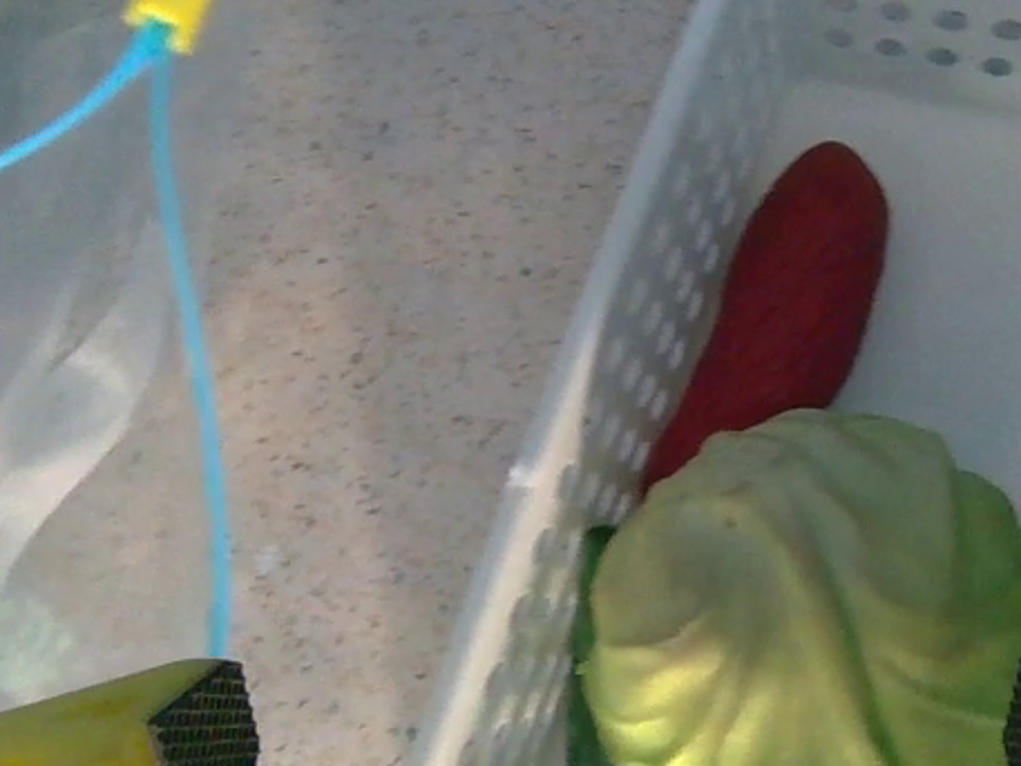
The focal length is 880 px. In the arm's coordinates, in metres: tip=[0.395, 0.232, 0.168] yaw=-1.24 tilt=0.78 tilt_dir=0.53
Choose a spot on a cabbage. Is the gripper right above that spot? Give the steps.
Cabbage: at (812, 650)
Where the gripper would land: (700, 683)
Offset right in the image ≈ 0.020 m
Offset up in the image ≈ 0.006 m
Image right, in the arm's axes = (cos(yaw), sin(yaw)) = (cos(-1.24), sin(-1.24)) = (0.325, -0.946)
Image up, in the arm's axes = (-sin(yaw), cos(yaw)) = (0.946, 0.325)
Move = offset right * image right + offset up * image up = 0.020 * (0.325, -0.946) + 0.006 * (0.946, 0.325) = (0.012, -0.017) m
Target = tip + move = (0.395, 0.232) + (0.012, -0.017) = (0.407, 0.215) m
Length of the move = sqrt(0.012^2 + (-0.017)^2) = 0.021 m
Lined up (within 0.02 m)? 0.021 >= 0.02, so no
